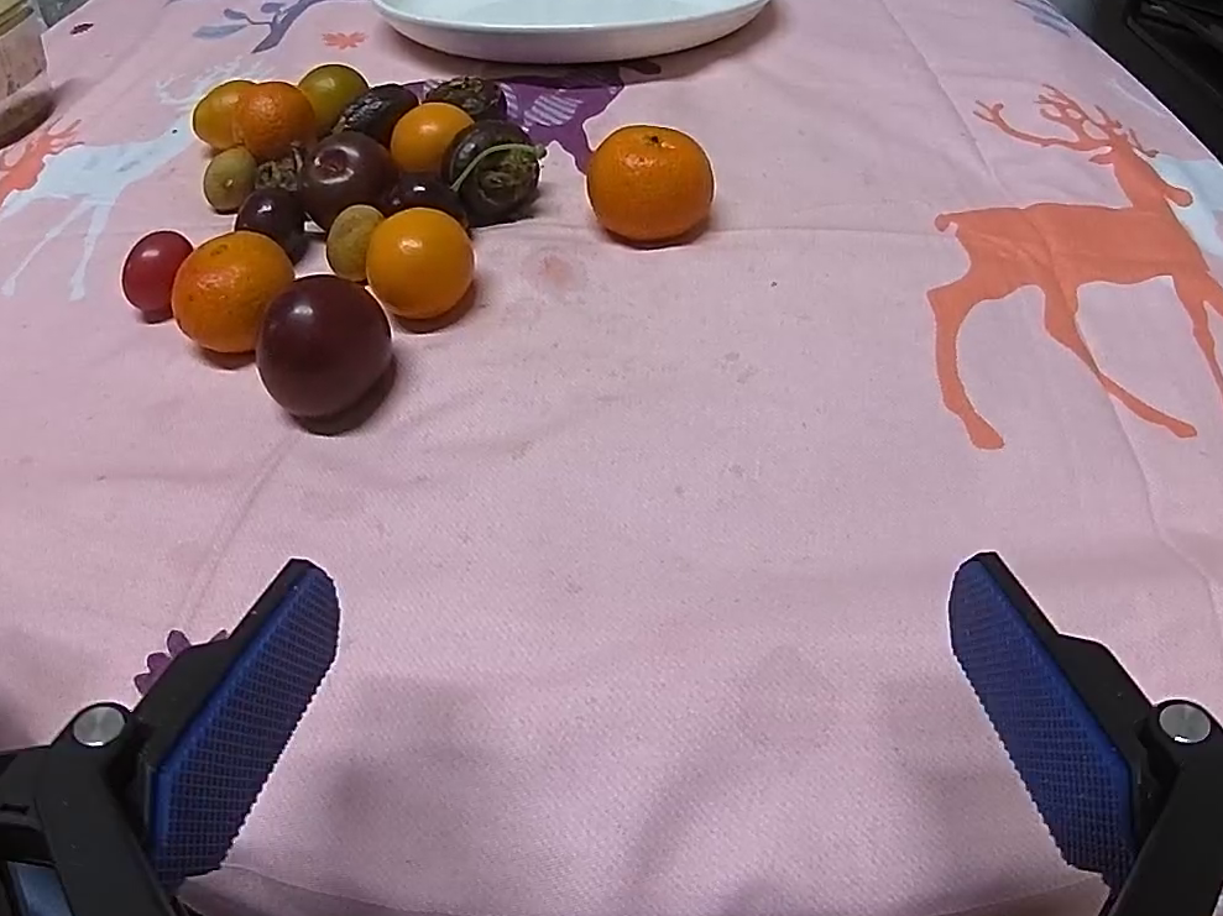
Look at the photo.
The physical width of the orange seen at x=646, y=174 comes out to 44 mm.
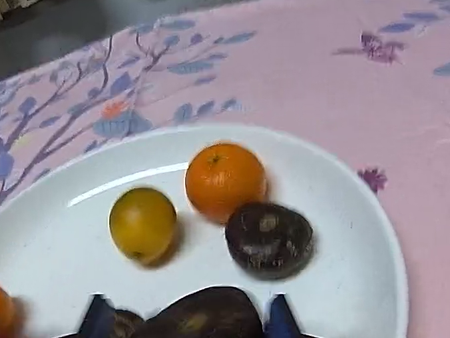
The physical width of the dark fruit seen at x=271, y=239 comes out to 43 mm.
